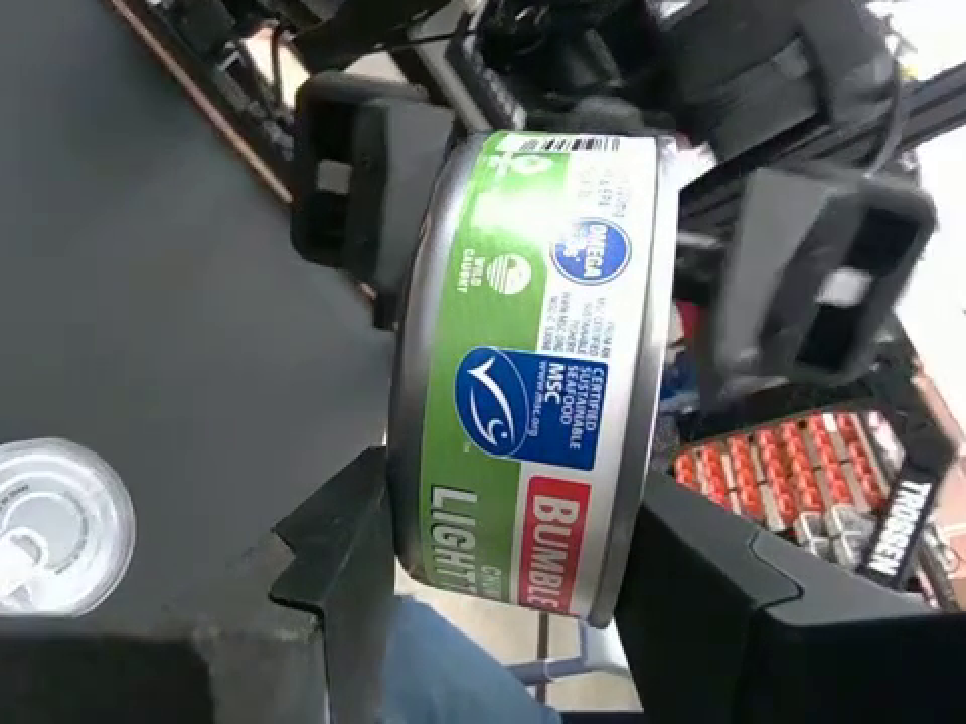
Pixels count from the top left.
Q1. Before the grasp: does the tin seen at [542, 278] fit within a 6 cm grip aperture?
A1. yes

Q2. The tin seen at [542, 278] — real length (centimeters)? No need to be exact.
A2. 7 cm

